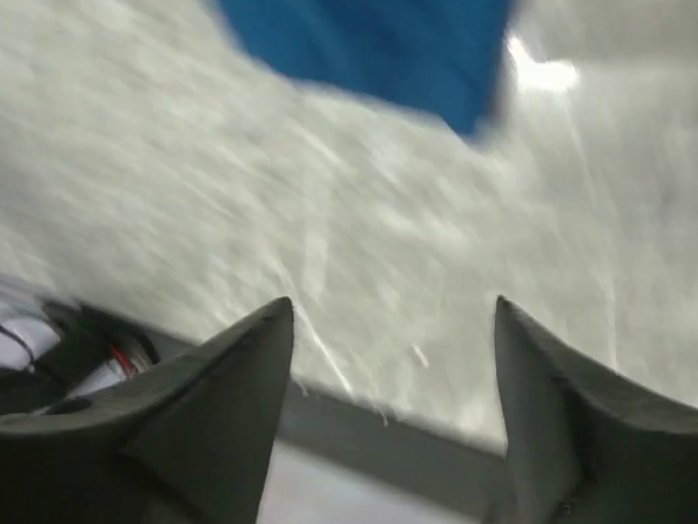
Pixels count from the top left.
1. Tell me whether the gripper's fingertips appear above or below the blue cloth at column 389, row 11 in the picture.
Below
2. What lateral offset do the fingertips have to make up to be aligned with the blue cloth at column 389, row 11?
Left 0.4 centimeters
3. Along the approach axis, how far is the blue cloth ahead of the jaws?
11.9 centimeters
